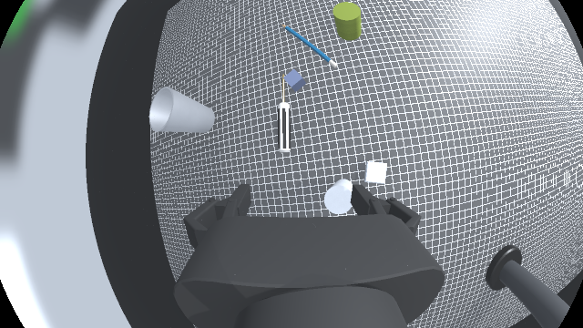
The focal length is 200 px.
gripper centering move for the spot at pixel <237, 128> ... Left: 0.105 m; up: 0.036 m.
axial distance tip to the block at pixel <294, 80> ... 0.153 m.
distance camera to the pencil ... 0.284 m.
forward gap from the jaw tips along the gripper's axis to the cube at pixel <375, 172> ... 0.075 m.
